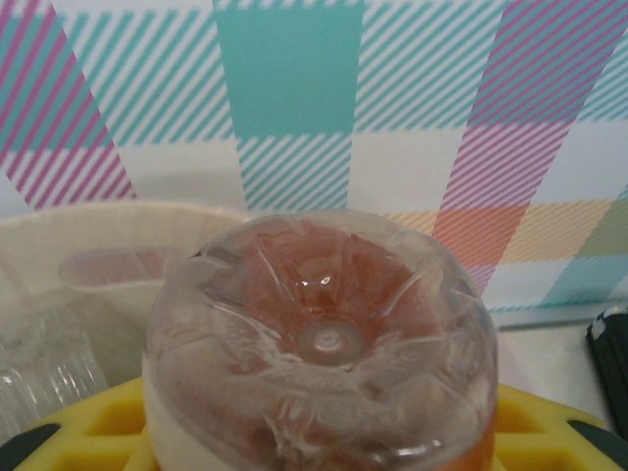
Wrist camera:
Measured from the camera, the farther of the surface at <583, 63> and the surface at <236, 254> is the surface at <583, 63>.
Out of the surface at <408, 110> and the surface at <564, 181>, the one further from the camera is the surface at <564, 181>.
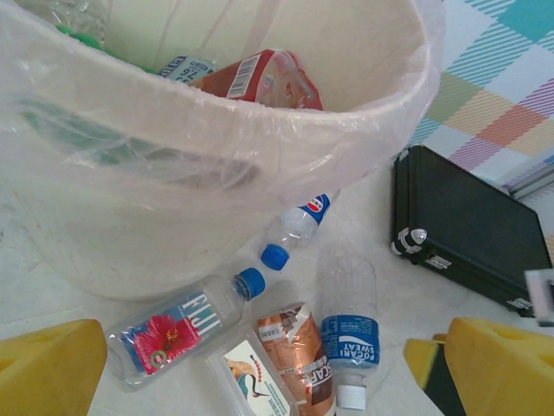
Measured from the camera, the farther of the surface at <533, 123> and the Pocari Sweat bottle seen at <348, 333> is the surface at <533, 123>.
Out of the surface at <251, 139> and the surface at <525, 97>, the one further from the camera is the surface at <525, 97>.
